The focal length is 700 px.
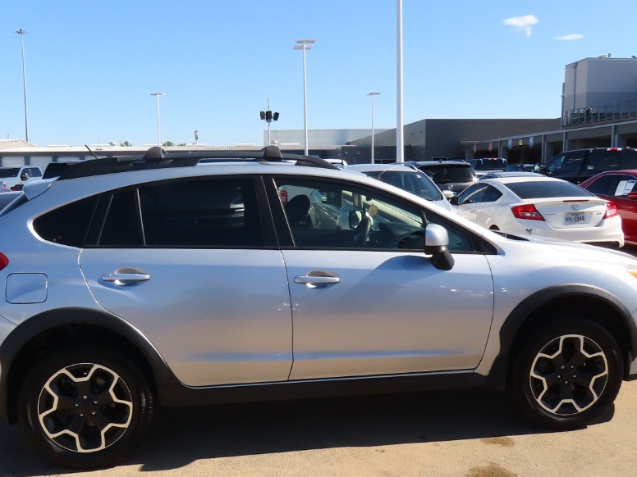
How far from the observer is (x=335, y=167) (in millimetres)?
4615

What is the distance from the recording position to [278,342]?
3888 millimetres

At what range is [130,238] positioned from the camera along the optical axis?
389 cm

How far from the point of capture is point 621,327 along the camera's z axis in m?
4.37

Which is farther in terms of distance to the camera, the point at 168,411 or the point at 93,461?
the point at 168,411

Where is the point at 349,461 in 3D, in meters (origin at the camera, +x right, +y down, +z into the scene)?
(0.17, 1.26, 3.92)

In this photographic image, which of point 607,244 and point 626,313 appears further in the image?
point 607,244

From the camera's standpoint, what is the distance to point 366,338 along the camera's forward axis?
398 cm

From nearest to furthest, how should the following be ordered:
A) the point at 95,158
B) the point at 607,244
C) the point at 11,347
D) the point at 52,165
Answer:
1. the point at 11,347
2. the point at 95,158
3. the point at 52,165
4. the point at 607,244

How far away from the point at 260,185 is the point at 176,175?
492 millimetres

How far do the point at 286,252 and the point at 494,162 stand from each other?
2940cm

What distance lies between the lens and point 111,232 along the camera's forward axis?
390 centimetres

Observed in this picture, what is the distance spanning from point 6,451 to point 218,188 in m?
2.04

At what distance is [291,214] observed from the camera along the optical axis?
410 centimetres

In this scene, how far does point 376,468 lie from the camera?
383cm

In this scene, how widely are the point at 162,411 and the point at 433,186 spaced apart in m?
7.58

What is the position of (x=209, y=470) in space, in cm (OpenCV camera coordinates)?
(-60, 128, 383)

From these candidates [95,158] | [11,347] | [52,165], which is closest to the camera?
[11,347]

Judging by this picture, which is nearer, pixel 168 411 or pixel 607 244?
pixel 168 411

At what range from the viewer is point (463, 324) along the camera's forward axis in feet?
13.4

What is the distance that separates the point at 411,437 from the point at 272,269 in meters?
1.39

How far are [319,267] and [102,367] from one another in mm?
1308

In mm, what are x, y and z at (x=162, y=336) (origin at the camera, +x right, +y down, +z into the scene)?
(-848, 531, 3758)
